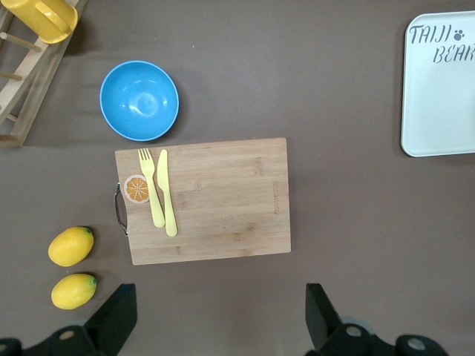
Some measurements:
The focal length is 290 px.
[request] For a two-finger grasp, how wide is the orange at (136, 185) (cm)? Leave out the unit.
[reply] 4.4
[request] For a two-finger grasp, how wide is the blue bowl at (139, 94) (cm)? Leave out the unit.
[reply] 13.4
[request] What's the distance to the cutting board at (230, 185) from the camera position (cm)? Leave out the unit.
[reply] 56.7
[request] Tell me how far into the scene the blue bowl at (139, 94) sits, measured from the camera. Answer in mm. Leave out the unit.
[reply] 532
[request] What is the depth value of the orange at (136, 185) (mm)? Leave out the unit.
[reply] 557
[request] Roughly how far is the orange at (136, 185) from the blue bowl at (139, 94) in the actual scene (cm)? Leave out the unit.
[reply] 17.2
